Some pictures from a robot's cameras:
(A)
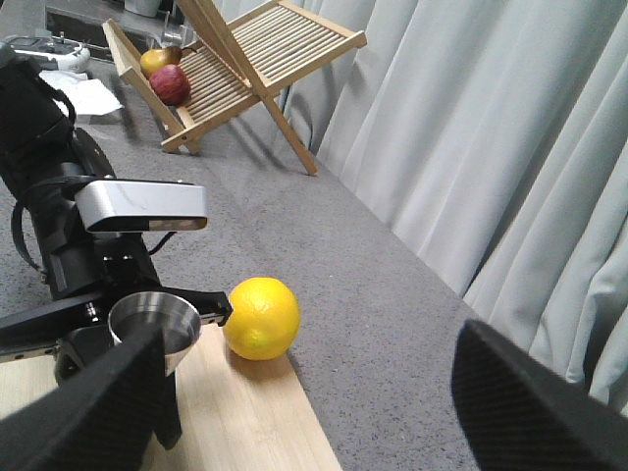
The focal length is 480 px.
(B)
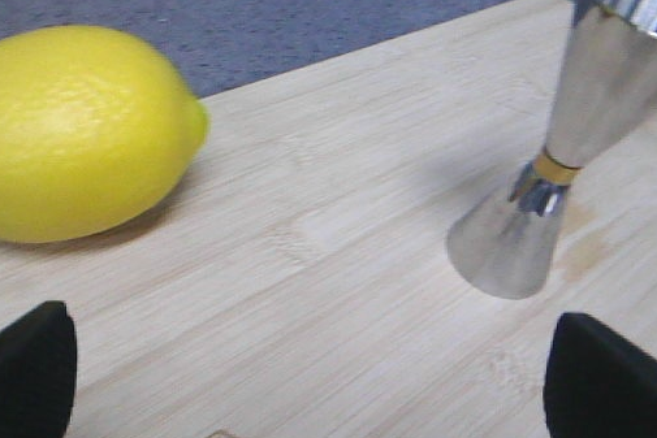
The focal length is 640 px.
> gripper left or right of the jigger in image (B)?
Left.
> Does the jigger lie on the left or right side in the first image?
Left.
